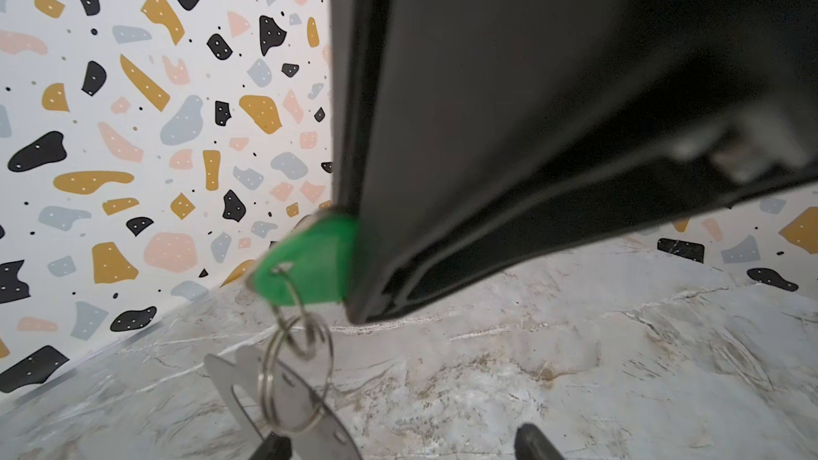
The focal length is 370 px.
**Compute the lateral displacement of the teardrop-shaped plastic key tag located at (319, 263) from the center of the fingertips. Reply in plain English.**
I'd say 1.3 cm to the left.

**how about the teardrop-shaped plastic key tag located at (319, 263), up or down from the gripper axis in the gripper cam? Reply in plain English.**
Up in the wrist-cam view.

